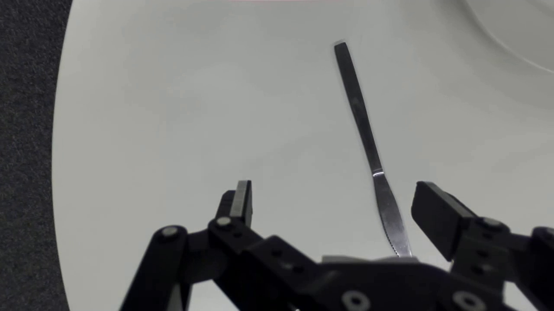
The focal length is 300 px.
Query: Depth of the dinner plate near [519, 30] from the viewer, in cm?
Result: 23.1 cm
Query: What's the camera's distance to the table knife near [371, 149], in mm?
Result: 256 mm
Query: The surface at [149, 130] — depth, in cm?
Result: 26.9 cm
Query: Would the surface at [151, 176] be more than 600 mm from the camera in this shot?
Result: no
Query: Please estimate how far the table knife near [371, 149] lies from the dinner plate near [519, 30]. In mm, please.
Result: 143 mm
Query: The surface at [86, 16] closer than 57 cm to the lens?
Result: yes
